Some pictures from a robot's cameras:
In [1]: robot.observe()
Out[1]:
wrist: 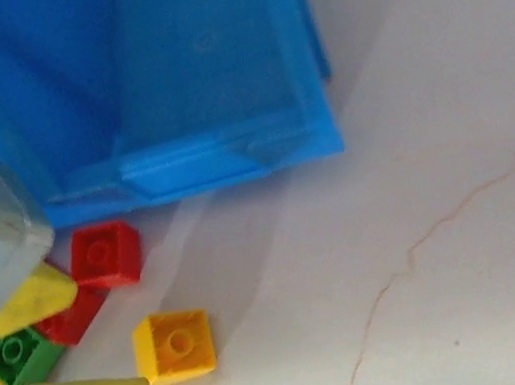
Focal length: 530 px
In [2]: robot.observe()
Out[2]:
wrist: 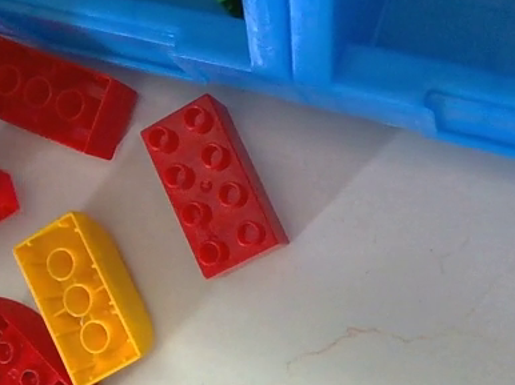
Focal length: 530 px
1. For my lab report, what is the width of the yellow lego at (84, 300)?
3.7cm, roughly.
